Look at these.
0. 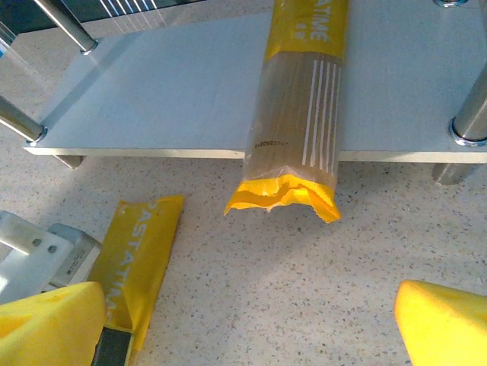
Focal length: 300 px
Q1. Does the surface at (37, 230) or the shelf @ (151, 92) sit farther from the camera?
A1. That's the shelf @ (151, 92).

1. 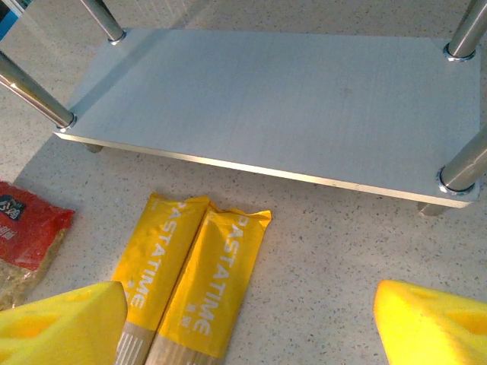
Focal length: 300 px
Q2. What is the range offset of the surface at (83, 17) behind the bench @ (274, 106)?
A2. The surface at (83, 17) is 27.0 cm farther back.

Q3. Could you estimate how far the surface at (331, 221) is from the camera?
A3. Around 34.0 cm.

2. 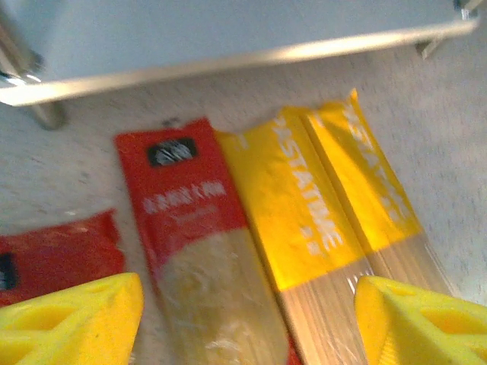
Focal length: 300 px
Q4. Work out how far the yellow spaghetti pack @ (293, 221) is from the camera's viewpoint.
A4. 23.8 cm or so.

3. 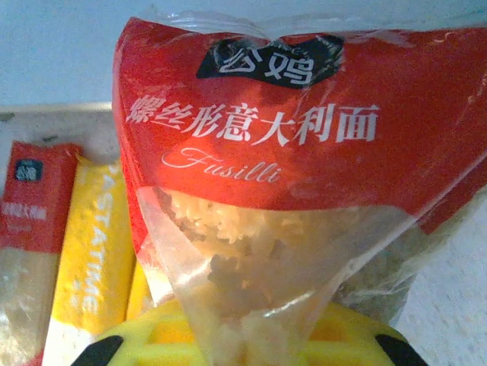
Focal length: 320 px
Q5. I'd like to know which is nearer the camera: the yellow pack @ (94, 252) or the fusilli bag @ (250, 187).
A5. The fusilli bag.

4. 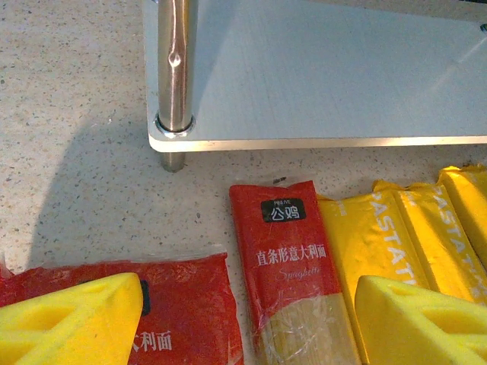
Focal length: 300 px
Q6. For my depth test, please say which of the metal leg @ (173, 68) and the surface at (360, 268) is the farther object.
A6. Looks like the surface at (360, 268).

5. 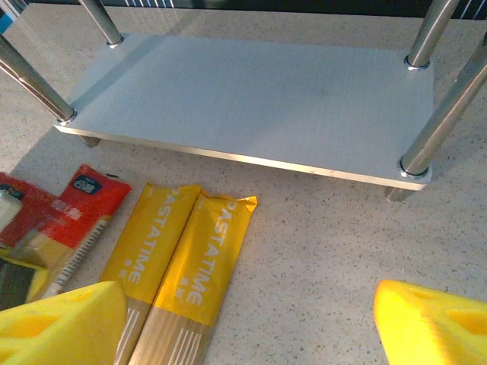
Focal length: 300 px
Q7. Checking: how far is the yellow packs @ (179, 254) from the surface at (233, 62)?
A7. Estimated: 27.7 cm.

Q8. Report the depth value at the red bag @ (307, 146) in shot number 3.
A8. Around 9.0 cm.

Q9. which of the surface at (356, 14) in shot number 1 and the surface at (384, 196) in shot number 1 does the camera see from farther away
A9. The surface at (356, 14) in shot number 1 is the more distant one.

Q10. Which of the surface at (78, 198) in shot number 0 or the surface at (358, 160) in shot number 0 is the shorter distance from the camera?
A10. I'd say the surface at (358, 160) in shot number 0.

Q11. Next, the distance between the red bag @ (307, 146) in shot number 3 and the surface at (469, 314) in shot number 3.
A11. Best guess: 19.7 cm.

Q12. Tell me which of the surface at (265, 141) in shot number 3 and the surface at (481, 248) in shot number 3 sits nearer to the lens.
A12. Should be the surface at (265, 141) in shot number 3.

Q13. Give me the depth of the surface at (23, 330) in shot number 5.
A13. I'd estimate 7.0 cm.

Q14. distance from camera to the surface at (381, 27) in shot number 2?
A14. Its depth is about 30.1 cm.

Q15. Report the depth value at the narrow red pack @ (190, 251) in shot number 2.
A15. Close to 21.2 cm.

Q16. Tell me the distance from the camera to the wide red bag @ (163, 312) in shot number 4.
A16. Depth: 20.2 cm.

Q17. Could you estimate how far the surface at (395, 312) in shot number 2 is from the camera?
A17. The surface at (395, 312) in shot number 2 sits about 6.9 cm away.

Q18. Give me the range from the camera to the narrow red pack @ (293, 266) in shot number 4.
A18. It's 24.0 cm away.

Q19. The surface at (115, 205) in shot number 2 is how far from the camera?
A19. 24.0 cm.

